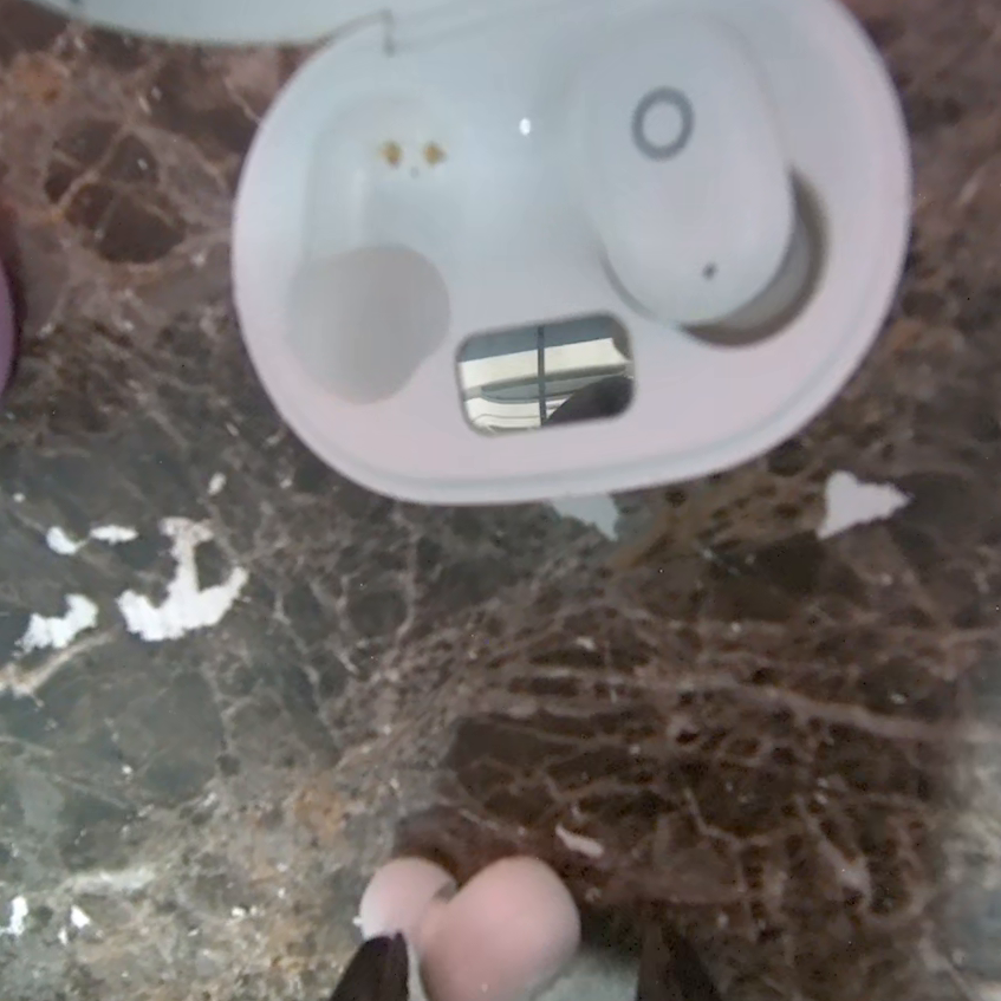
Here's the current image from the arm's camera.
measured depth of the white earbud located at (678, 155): 0.057 metres
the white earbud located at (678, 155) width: 0.015 metres
